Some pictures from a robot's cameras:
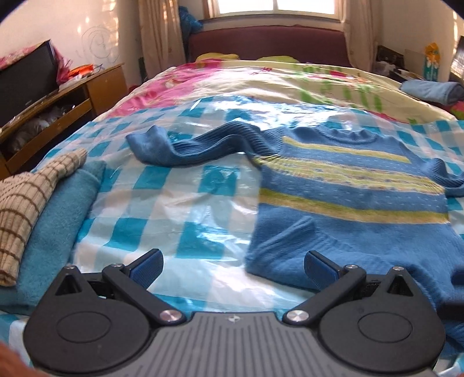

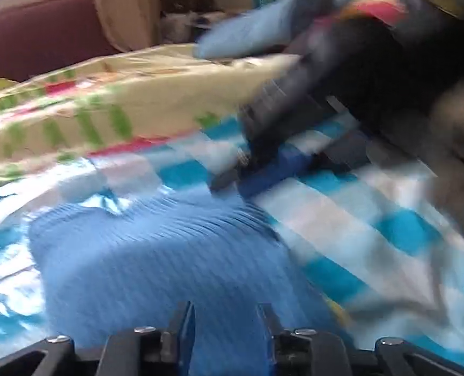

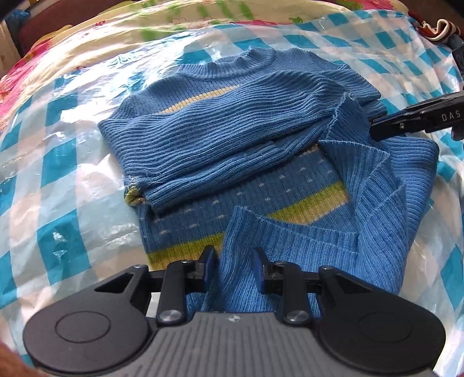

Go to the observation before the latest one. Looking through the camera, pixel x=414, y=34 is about 0.154 metres away.
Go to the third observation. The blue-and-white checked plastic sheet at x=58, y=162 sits 0.190 metres from the camera.
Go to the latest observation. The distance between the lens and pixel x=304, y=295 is 0.072 metres.
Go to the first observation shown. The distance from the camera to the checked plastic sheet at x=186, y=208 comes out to 0.287 metres.
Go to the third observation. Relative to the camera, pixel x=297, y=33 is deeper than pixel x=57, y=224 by 0.189 metres.
